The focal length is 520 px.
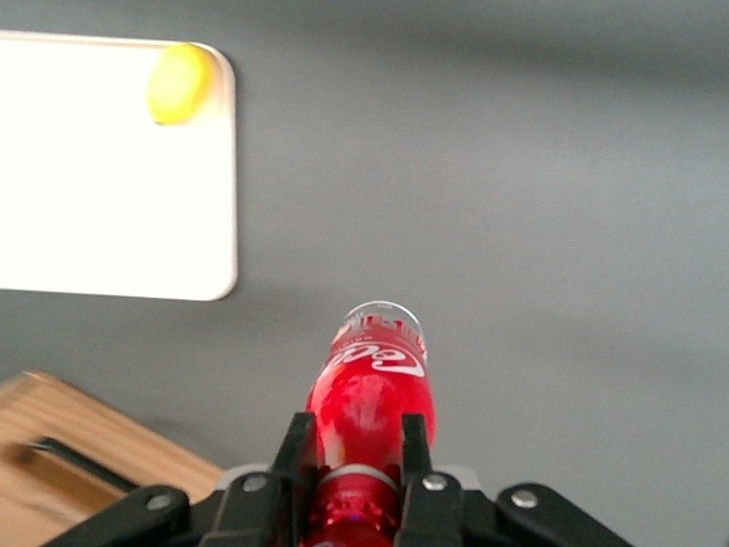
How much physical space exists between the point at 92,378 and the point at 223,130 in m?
0.320

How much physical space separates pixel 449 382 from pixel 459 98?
0.306 metres

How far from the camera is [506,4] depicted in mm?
496

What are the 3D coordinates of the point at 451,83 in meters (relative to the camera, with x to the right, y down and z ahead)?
(0.087, -0.191, 0.515)

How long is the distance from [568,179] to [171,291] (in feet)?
1.446

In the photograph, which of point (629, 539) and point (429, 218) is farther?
point (629, 539)

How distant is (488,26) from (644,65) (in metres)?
0.161

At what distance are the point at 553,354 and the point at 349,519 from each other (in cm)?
49.7

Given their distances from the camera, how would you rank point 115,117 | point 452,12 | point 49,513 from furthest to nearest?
point 115,117 > point 452,12 > point 49,513

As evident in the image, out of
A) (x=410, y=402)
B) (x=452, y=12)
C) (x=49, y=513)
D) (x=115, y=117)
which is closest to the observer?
(x=410, y=402)

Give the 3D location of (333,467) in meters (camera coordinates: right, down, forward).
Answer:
(-0.009, 0.054, 0.147)

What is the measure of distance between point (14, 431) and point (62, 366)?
0.100 meters

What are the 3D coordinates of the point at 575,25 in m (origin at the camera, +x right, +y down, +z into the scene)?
(0.207, -0.245, 0.498)

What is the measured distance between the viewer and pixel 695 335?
1.836ft

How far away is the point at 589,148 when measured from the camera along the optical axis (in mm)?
523

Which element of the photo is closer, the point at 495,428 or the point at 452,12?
the point at 452,12

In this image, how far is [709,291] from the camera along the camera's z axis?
1.801 ft

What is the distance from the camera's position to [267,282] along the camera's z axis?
56.9cm

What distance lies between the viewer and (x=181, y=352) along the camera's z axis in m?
0.591

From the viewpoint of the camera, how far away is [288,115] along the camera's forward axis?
0.529m

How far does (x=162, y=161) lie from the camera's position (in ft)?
1.784

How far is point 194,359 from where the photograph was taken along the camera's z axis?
592mm

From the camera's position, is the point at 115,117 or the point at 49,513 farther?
the point at 115,117
